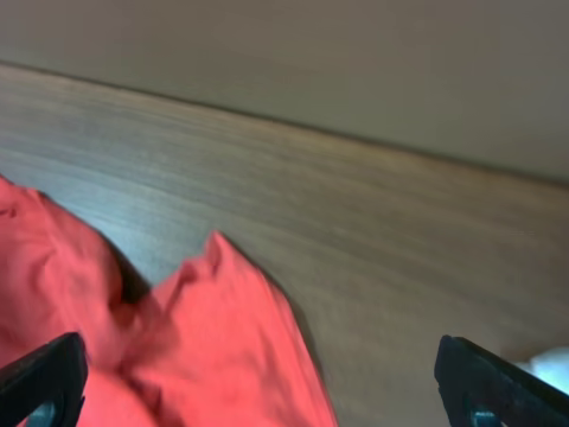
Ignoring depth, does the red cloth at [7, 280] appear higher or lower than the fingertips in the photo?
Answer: Higher.
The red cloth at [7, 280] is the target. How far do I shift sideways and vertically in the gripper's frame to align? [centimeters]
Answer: 24.8 centimeters to the left and 13.7 centimeters down.
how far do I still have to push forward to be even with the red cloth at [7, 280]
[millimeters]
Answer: 227 millimeters.
